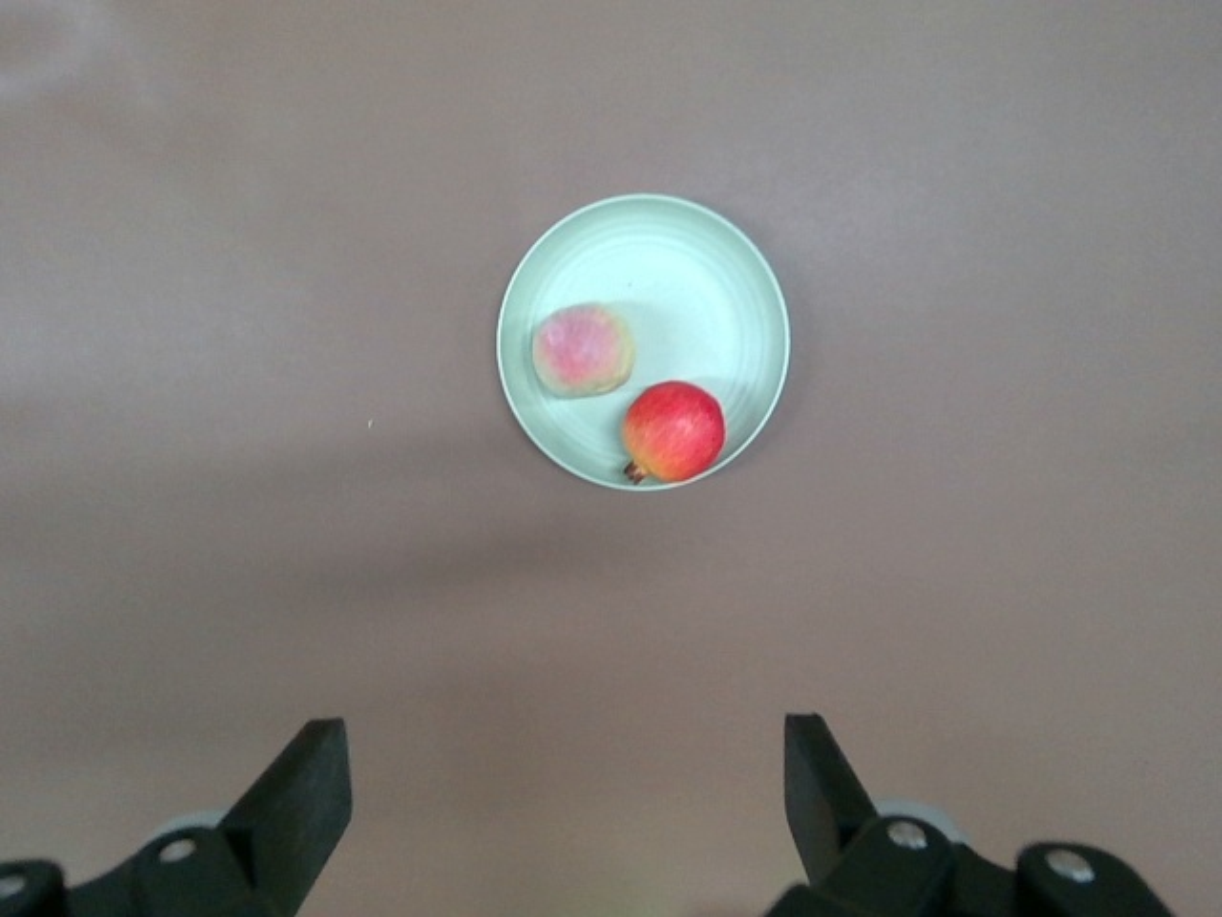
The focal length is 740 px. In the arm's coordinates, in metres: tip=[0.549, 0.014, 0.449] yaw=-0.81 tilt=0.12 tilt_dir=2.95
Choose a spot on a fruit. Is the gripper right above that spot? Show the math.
Fruit: pixel (673, 430)
Going straight down, the gripper lands at: (647, 446)
Gap right in the picture ≈ 0.018 m
Gap up in the picture ≈ 0.012 m
Picture right, in the arm's axes = (cos(yaw), sin(yaw)) = (cos(-0.81), sin(-0.81)) = (0.689, -0.724)
Picture up, in the arm's axes = (-sin(yaw), cos(yaw)) = (0.724, 0.689)
Move = gap right × picture right + gap up × picture up = 0.018 × (0.689, -0.724) + 0.012 × (0.724, 0.689) = (0.021, -0.005) m
New position = tip + move = (0.549, 0.014) + (0.021, -0.005) = (0.570, 0.009) m
Length of the move = √(0.021² + (-0.005)²) = 0.022 m
Lined up (within 0.02 m)? 0.022 ≥ 0.02, so no
